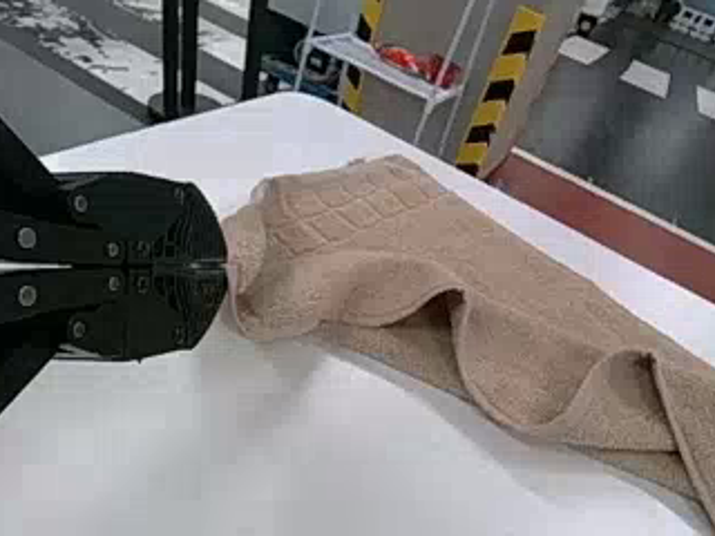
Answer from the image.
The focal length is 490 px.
Prompt: Give the depth of the spot at pixel (16,81) relative to the camera. Report lengths in feet. Roughly is fine.
Response: 7

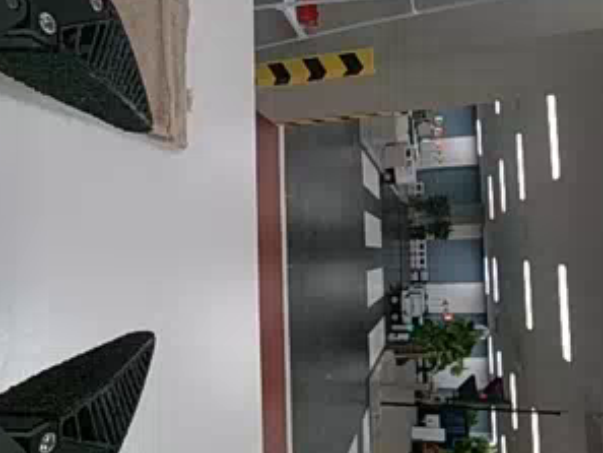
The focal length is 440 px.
Prompt: Give the depth of the spot at pixel (374,159) relative to the camera. Report lengths in feet. Roughly is fine.
Response: 27

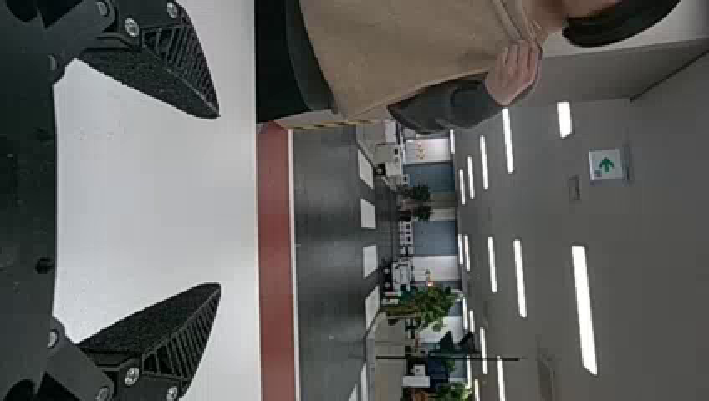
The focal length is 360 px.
Prompt: Give the depth of the spot at pixel (674,149) relative to the camera. Report lengths in feet. Roughly is fine.
Response: 7

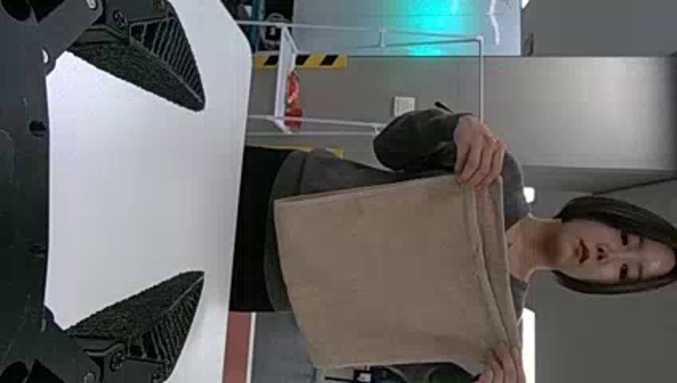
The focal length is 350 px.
Prompt: Give the depth of the spot at pixel (288,141) relative to the camera. Report lengths in feet. Roughly is fine.
Response: 7

